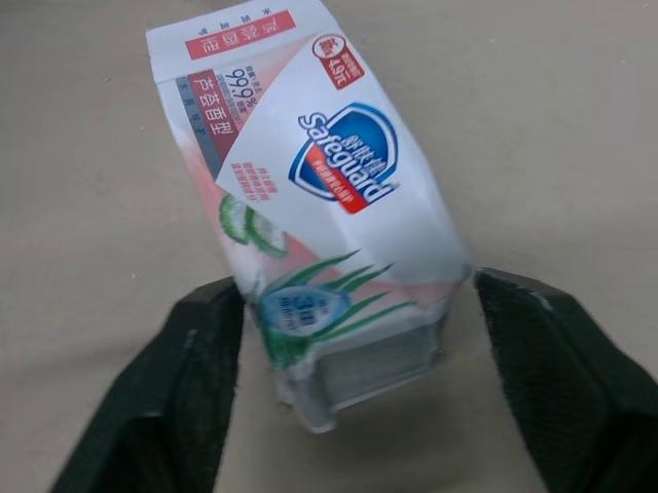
> What's the depth to the spot at (x=214, y=99)?
A. 6.5 centimeters B. 3.7 centimeters C. 11.5 centimeters
C
> What's the spatial distance between the spot at (x=558, y=352) and the spot at (x=156, y=32)?
A. 62.9 centimeters B. 14.2 centimeters C. 6.7 centimeters D. 29.9 centimeters
B
> In this picture, how far from the camera is the spot at (x=286, y=325)?
A. 8.5 centimeters B. 4.9 centimeters
A
> Tell me how far into the scene the spot at (x=558, y=352) sits, measured from the camera.
A. 6.7 centimeters B. 11.4 centimeters C. 19.3 centimeters
A
> What is the distance between the camera and the spot at (x=172, y=352)?
A. 2.8 centimeters B. 1.9 centimeters C. 6.6 centimeters D. 4.3 centimeters
C
> What depth does the camera see the spot at (x=502, y=186) at?
A. 6.8 centimeters B. 13.2 centimeters C. 3.5 centimeters
B
